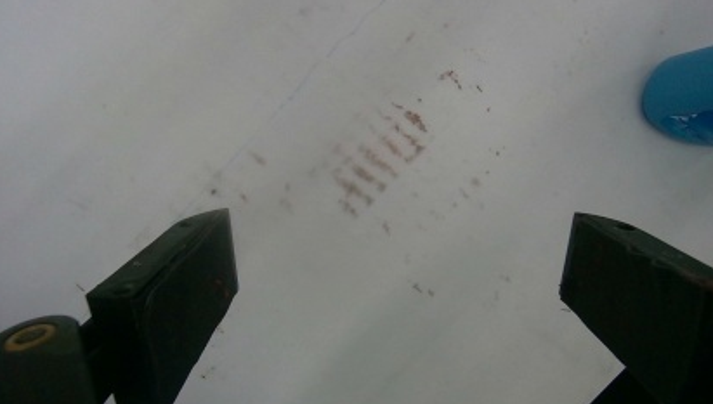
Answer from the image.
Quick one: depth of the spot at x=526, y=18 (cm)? 24.6 centimetres
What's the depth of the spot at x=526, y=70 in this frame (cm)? 25.1 centimetres
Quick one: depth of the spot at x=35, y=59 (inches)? 7.6 inches
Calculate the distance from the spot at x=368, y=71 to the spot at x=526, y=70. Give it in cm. 11.0 centimetres
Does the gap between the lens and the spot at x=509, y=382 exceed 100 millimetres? yes
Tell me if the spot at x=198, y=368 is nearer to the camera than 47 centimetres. yes
